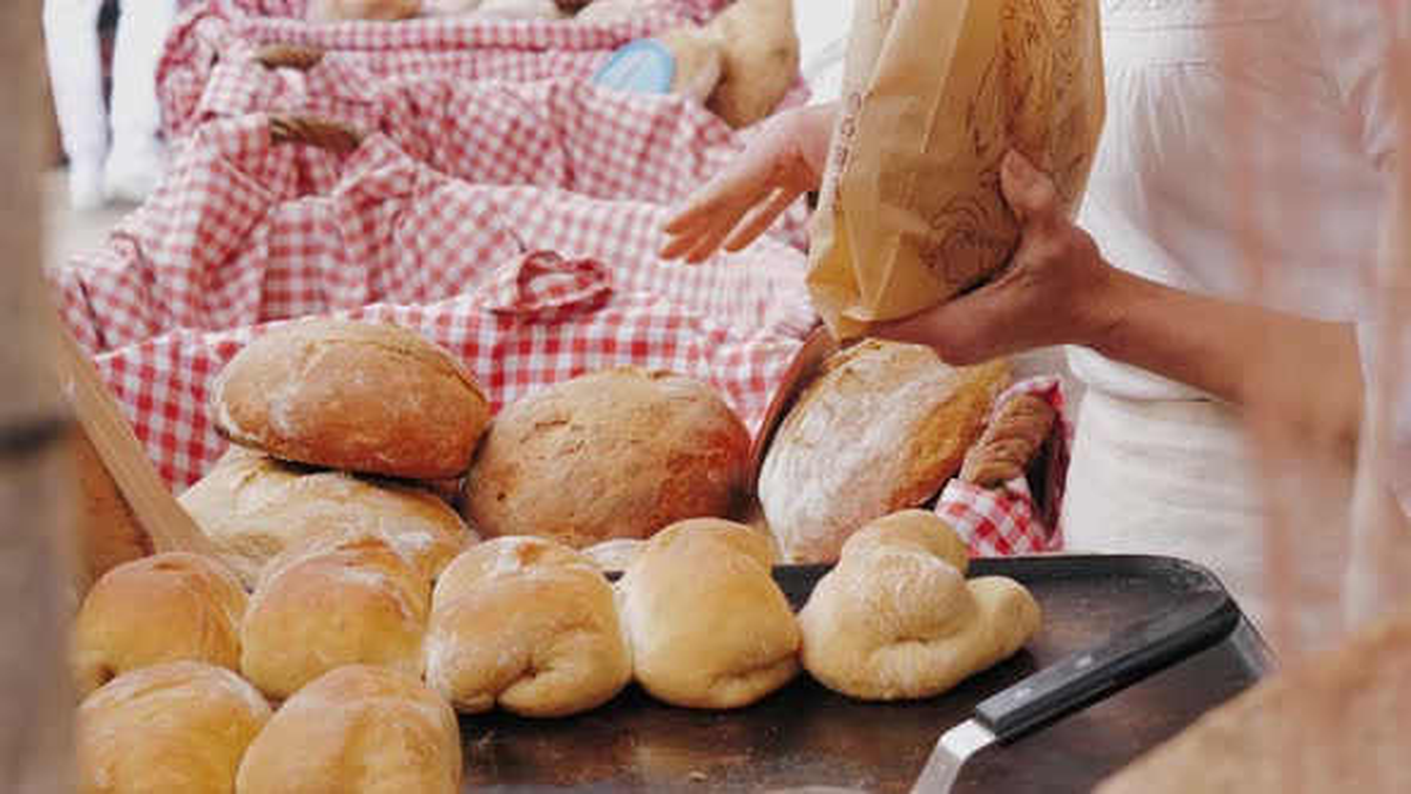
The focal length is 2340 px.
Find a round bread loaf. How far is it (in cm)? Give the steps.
Location: (316, 508)
Endpoints: (180, 501), (474, 534)
Size in the image = sqrt((474 - 180)**2 + (534 - 501)**2) = 296 px
True size ~ 22.0 cm
Distance = focal length * true size / size in the image = 2340 * 22.0 / 296 = 173.9 cm
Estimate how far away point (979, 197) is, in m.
1.432
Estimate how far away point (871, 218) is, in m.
1.426
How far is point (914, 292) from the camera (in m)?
1.455
